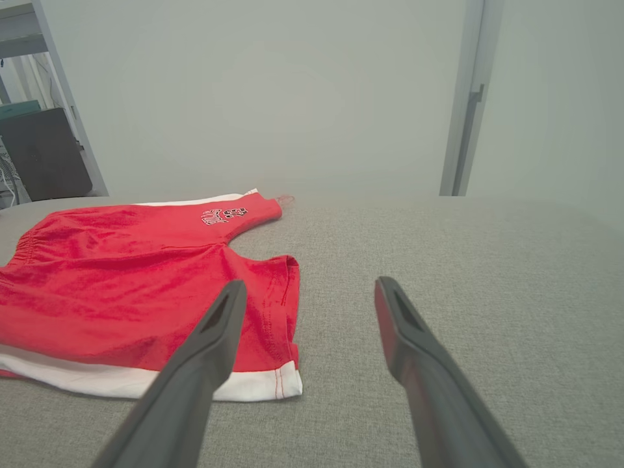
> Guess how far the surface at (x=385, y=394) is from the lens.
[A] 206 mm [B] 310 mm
[A] 206 mm
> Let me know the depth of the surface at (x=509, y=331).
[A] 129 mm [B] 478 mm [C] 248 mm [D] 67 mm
[C] 248 mm
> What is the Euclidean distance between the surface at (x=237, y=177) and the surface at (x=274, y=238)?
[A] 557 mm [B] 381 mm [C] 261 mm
[A] 557 mm
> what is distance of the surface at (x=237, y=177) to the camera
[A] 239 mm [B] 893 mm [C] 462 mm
[B] 893 mm
